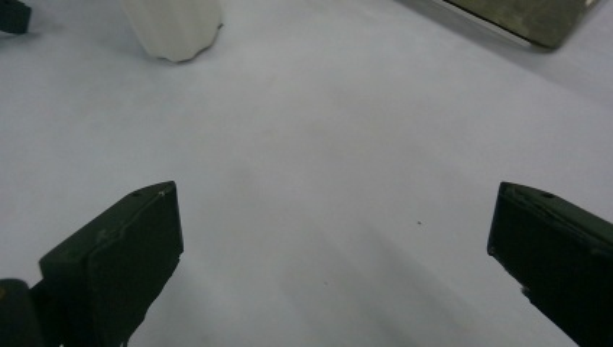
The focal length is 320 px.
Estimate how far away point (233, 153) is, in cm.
16.1
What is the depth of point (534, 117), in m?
0.165
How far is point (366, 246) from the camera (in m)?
0.135
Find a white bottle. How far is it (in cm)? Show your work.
Position in the image: (175, 25)
Opposite edges: (135, 31), (217, 31)
Size in pixels = 217 - 135 = 82 px
True size ≈ 4.7 cm
Depth = focal length · true size / size in pixels = 320 · 4.7 / 82 = 18.3 cm
